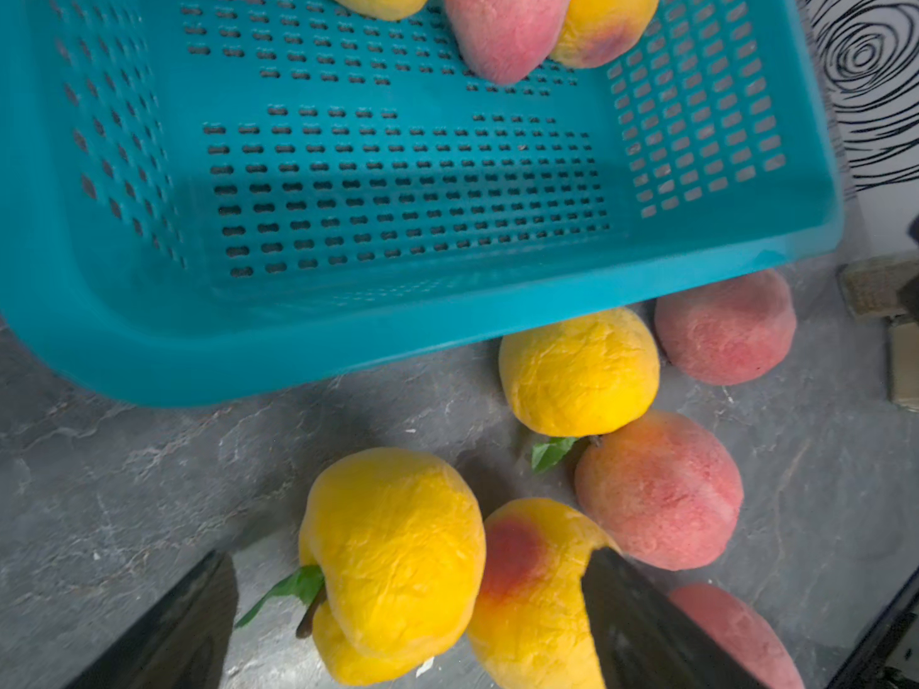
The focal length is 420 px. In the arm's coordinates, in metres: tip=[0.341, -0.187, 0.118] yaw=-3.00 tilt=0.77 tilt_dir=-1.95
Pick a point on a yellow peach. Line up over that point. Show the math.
Yellow peach: at (391, 554)
Where the gripper would land: (341, 515)
Offset right in the image ≈ 0.013 m
Offset up in the image ≈ -0.010 m
Image right, in the arm's axes = (cos(yaw), sin(yaw)) = (cos(-3.00), sin(-3.00)) = (-0.990, -0.141)
Image up, in the arm's axes = (-sin(yaw), cos(yaw)) = (0.141, -0.990)
Move = offset right × image right + offset up × image up = 0.013 × (-0.990, -0.141) + (-0.010) × (0.141, -0.990) = (-0.014, 0.008) m
New position = tip + move = (0.341, -0.187) + (-0.014, 0.008) = (0.327, -0.179) m
Length of the move = √((-0.014)² + 0.008²) = 0.016 m
Lined up to begin with (within 0.02 m)? 0.016 < 0.02, so yes
